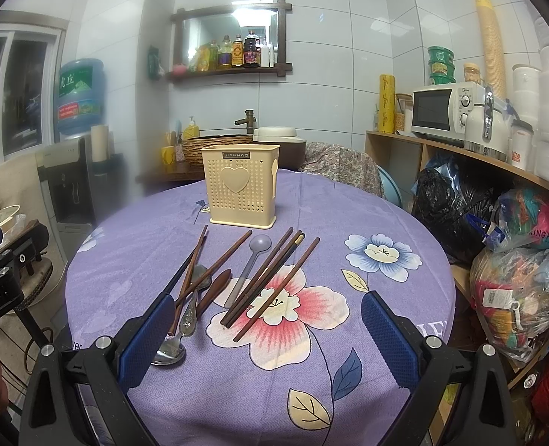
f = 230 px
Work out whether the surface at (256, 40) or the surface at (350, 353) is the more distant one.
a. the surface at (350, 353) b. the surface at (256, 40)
b
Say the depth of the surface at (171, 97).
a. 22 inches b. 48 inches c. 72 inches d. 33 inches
b
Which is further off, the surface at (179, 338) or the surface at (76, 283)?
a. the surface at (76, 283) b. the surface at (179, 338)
a
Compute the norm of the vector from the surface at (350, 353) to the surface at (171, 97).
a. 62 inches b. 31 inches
a
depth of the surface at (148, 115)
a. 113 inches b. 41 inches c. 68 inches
b
